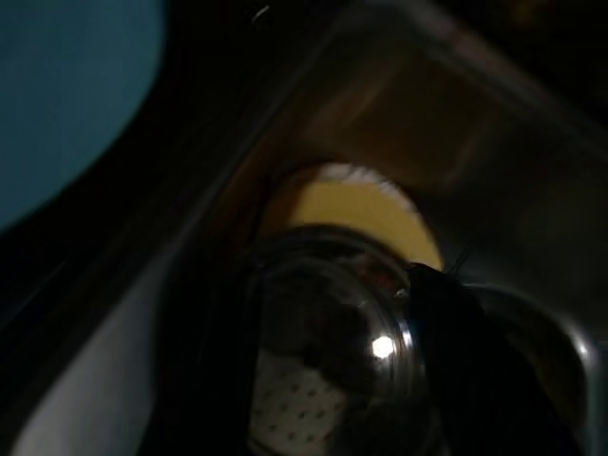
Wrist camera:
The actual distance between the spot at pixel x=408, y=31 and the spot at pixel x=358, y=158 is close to 13.4 centimeters.
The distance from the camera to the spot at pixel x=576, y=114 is 34.1 centimeters.
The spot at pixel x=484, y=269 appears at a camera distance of 42.8 centimeters.
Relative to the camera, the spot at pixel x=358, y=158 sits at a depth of 41.6 centimeters.
